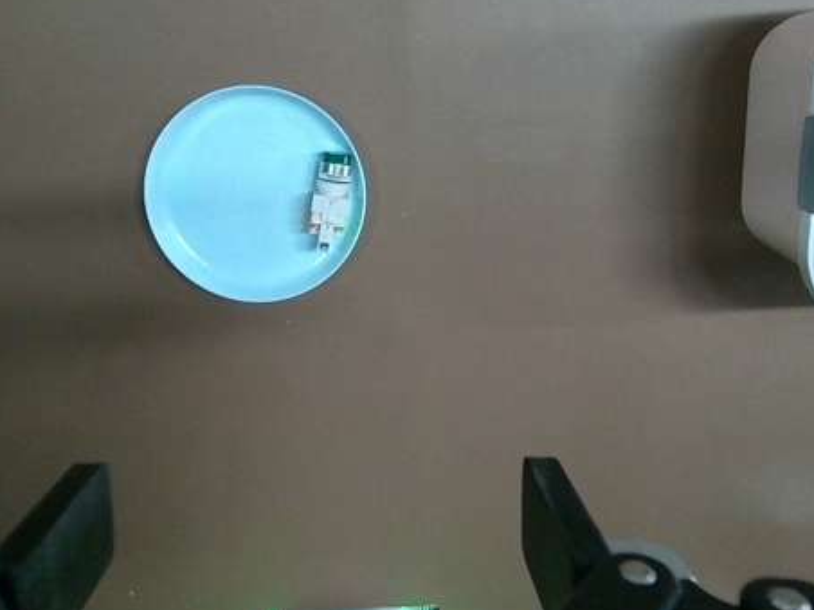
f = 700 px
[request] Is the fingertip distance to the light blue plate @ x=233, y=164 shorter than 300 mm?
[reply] Nope.
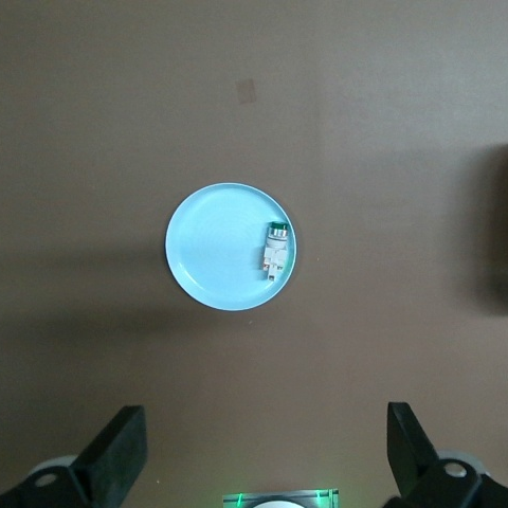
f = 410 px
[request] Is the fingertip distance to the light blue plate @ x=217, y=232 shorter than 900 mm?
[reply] Yep.
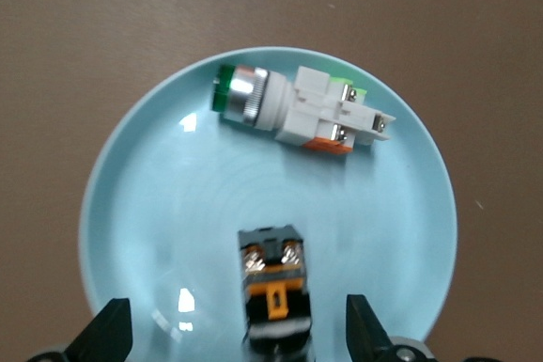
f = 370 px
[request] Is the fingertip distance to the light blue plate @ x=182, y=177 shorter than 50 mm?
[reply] Nope.
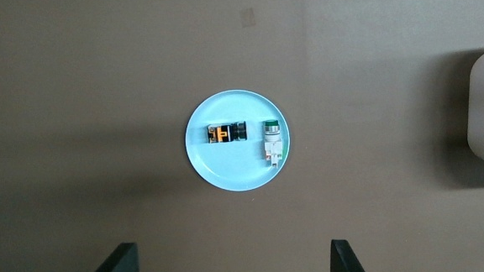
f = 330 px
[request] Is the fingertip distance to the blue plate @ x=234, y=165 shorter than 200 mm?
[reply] Nope.
